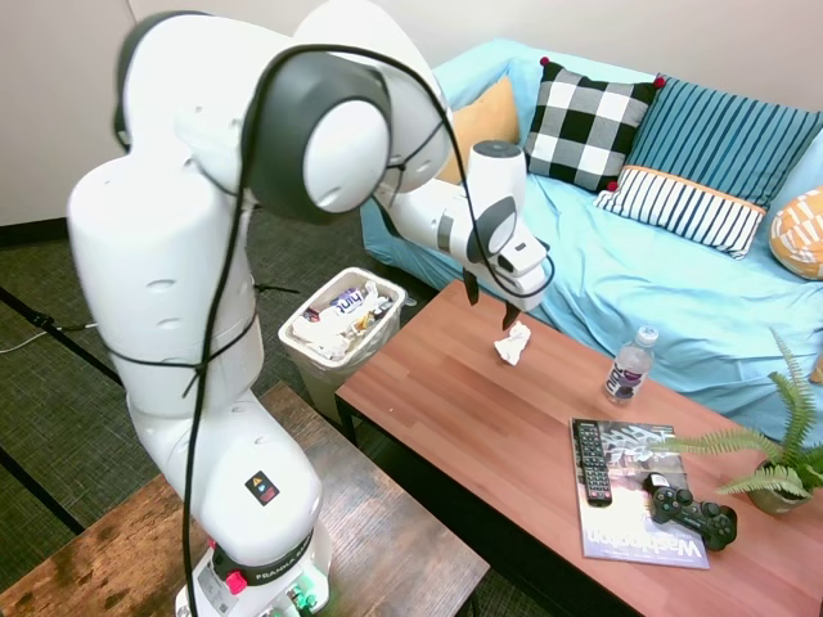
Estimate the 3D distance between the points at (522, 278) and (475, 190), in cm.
17.2
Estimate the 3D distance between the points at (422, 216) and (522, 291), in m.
0.209
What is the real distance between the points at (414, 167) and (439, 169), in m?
0.037
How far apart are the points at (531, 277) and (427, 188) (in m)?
0.216
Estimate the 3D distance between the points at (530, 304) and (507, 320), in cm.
9.7
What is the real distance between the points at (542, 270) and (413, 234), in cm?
21.8
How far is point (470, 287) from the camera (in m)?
0.943
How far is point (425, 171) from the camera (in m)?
0.481
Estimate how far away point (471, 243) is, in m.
0.663
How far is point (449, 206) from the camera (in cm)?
67.1
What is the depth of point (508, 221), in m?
0.687
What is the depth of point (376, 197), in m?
0.658
